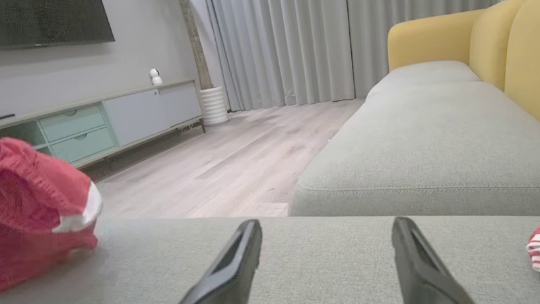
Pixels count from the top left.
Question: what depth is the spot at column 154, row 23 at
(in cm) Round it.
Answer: 338 cm

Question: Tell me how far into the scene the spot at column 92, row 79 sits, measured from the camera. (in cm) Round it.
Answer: 277 cm

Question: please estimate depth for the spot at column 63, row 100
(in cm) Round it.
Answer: 256 cm

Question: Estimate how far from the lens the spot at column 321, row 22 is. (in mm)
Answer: 3627 mm

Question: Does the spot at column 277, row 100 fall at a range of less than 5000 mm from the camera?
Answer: yes

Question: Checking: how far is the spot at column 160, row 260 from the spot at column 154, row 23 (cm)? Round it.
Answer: 337 cm

